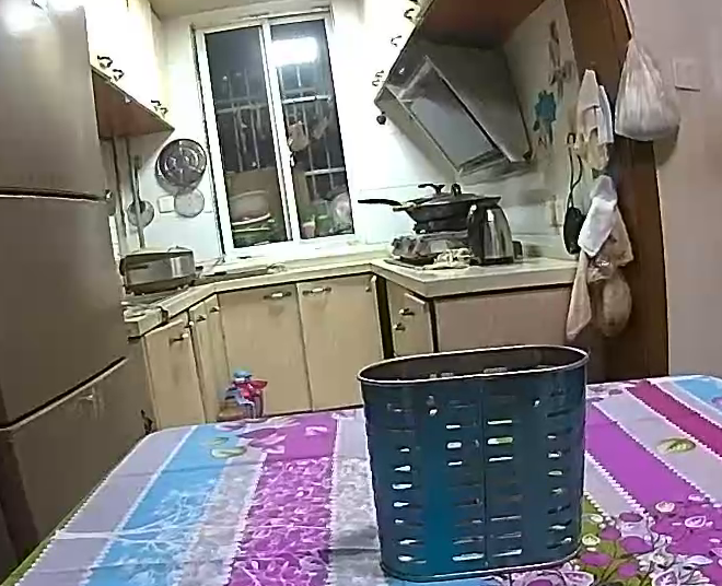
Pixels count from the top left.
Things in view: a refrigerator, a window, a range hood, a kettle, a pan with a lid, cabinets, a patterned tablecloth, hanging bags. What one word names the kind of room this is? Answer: Kitchen
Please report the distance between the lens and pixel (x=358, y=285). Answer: Approx. 3.30 m
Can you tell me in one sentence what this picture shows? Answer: It shows a kitchen with pale wooden cabinets, a window and a range hood, seen from a table with a colorful floral cloth and a slotted blue container on it.
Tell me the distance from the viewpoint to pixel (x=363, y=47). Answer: Approx. 3.71 m
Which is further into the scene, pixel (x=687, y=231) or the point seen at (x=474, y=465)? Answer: Pixel (x=687, y=231)
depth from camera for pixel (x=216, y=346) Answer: Approx. 2.96 m
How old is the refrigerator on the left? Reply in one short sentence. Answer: I can't tell its age from the photo.
